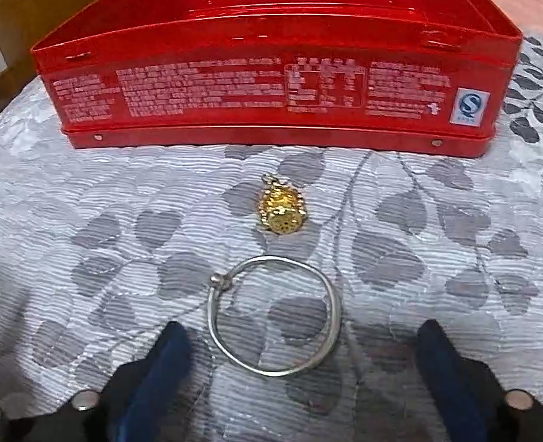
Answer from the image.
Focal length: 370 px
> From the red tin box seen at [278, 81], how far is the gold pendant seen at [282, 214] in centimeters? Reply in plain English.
Straight line: 5.8 cm.
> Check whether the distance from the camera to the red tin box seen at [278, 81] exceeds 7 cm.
Yes
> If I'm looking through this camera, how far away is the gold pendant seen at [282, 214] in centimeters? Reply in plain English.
Estimated at 14.6 cm.
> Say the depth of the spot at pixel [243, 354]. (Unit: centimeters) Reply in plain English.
Around 11.8 cm.
